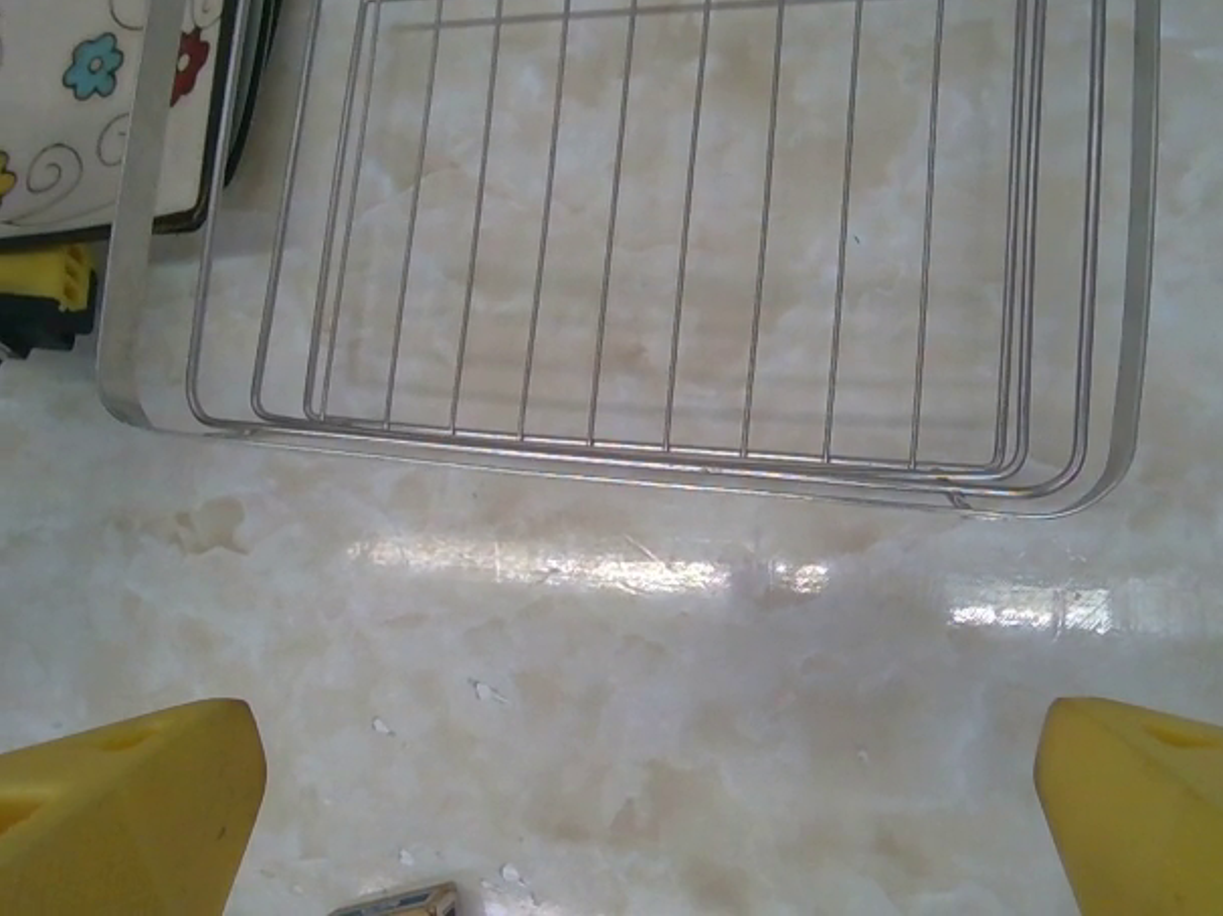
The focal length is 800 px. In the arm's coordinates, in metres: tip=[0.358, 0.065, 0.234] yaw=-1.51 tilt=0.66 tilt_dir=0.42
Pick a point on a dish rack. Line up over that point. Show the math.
Dish rack: at (781, 219)
Going straight down, the gripper lands at: (798, 621)
Gap right in the image ≈ 0.000 m
Gap up in the image ≈ 0.161 m
Image right, in the arm's axes = (cos(yaw), sin(yaw)) = (cos(-1.51), sin(-1.51)) = (0.061, -0.998)
Image up, in the arm's axes = (-sin(yaw), cos(yaw)) = (0.998, 0.061)
Move = gap right · image right + gap up · image up = 0.000 · (0.061, -0.998) + 0.161 · (0.998, 0.061) = (0.161, 0.010) m
Target = tip + move = (0.358, 0.065) + (0.161, 0.010) = (0.519, 0.075) m
Distance to move = √(0.161² + 0.010²) = 0.161 m
Already lined up (within 0.02 m)? 0.161 ≥ 0.02, so no
